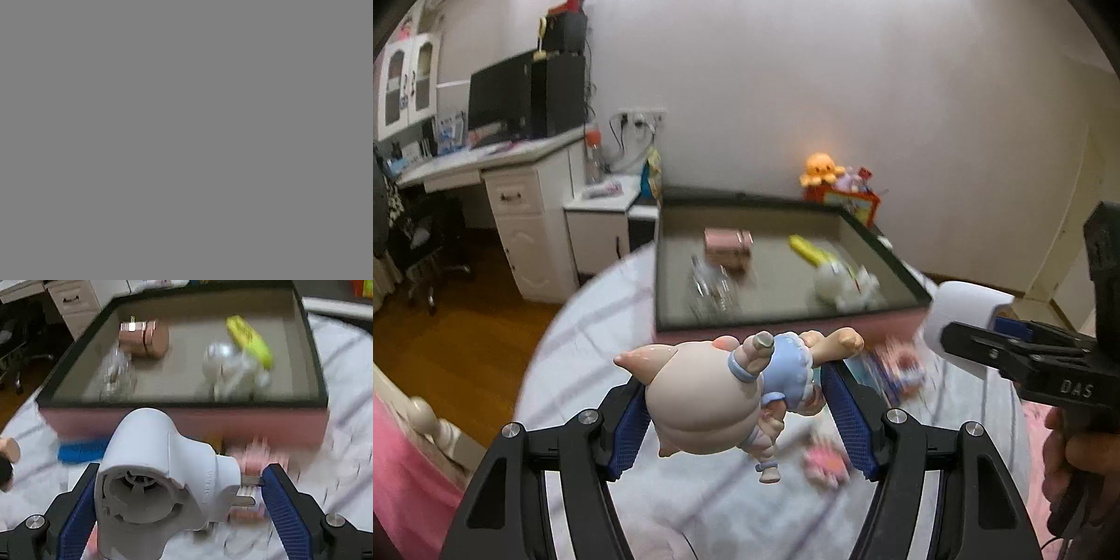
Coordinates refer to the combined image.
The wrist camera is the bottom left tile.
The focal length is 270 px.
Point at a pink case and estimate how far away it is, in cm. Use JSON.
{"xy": [143, 338], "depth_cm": 31.5}
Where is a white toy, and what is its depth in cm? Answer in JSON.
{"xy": [236, 366], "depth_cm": 22.1}
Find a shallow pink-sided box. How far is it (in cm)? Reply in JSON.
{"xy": [188, 421], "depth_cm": 21.3}
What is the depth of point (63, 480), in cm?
24.1
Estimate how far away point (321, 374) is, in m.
0.187
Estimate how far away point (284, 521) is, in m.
0.083
